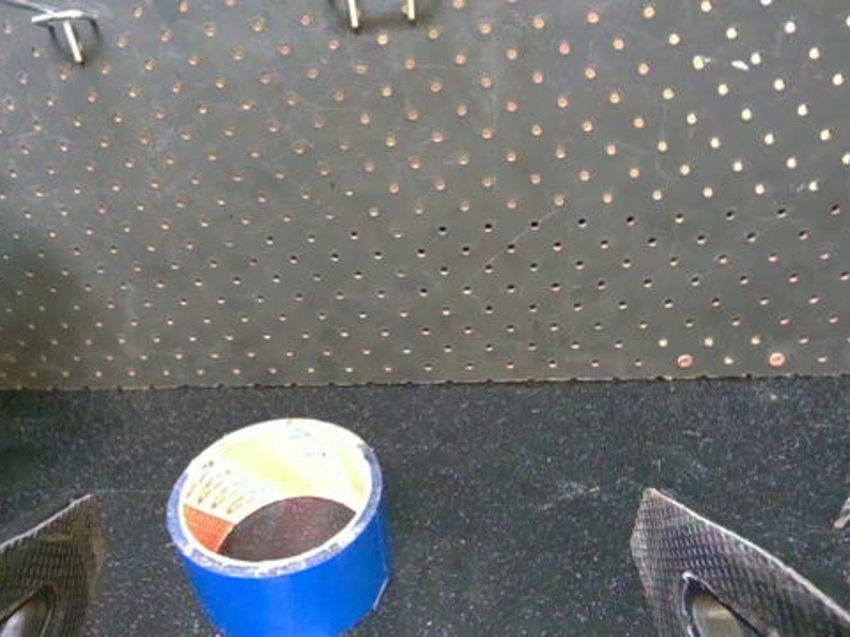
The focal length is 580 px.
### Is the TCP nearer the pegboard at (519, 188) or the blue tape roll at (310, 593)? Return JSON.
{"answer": "blue tape roll"}

